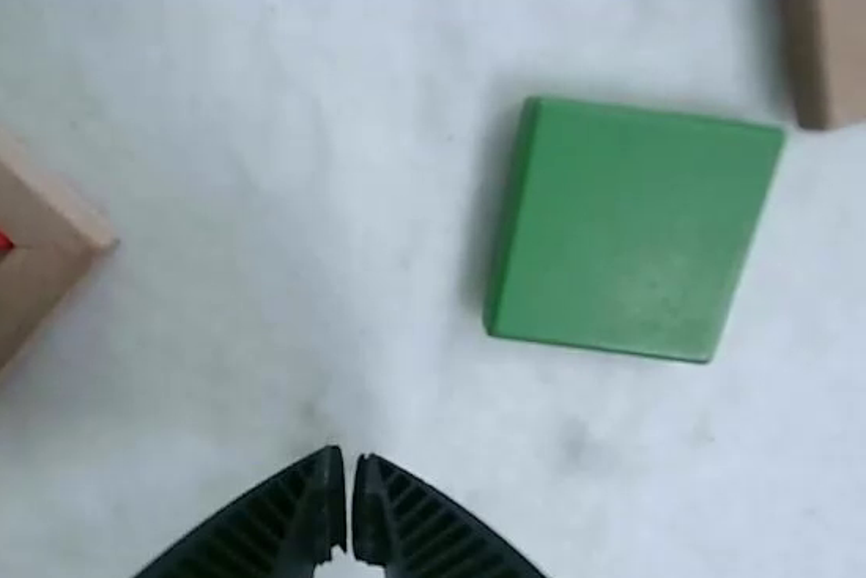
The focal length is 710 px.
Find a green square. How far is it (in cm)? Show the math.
Location: (633, 207)
Edge pixels: (504, 211), (747, 250)
Size in pixels = √((747 - 504)² + (250 - 211)²) = 246 px
Physical size ≈ 3.5 cm
Distance from the camera = focal length × physical size / size in pixels = 710 × 3.5 / 246 = 10.1 cm
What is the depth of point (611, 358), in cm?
12.0
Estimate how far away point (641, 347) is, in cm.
10.8
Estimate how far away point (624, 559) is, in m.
0.135
